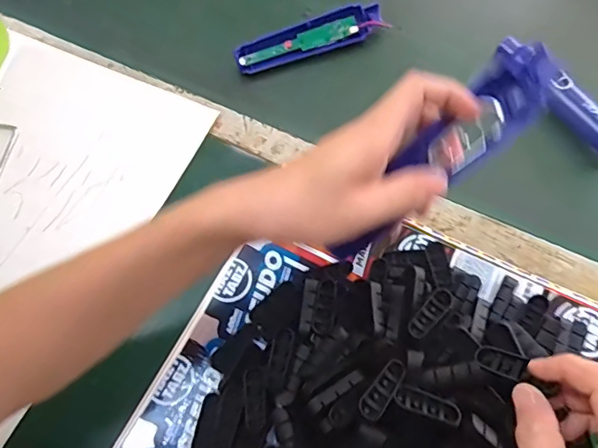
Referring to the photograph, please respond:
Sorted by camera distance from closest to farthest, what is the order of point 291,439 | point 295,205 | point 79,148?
point 295,205, point 291,439, point 79,148

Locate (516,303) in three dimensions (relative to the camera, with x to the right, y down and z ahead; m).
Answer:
(0.181, 0.066, 0.408)

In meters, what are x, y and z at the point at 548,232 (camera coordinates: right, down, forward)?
(0.276, 0.010, 0.543)

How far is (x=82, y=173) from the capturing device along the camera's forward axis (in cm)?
49.3

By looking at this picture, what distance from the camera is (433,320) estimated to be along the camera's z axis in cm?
38.5

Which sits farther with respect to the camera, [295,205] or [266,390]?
[266,390]

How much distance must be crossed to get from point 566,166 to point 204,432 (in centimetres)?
45.3

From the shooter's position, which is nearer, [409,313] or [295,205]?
[295,205]

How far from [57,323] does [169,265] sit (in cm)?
7.8

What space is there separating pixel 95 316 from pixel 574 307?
37.9cm

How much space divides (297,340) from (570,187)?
1.156 feet

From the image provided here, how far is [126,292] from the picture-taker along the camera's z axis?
0.985 ft

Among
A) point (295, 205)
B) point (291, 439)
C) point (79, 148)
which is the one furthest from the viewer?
point (79, 148)

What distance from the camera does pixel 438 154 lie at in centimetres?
31.6

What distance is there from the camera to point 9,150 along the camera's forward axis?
1.652ft

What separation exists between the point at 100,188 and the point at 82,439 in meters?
0.252

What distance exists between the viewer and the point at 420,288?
39.8cm

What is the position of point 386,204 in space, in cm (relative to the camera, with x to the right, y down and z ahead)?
(5.0, -1.1, 27.8)

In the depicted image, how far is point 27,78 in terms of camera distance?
542 mm

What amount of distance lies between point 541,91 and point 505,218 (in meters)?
0.308

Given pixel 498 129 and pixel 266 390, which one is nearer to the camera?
pixel 498 129

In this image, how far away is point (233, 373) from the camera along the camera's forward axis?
0.392 m

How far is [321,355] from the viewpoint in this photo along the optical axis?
381 mm
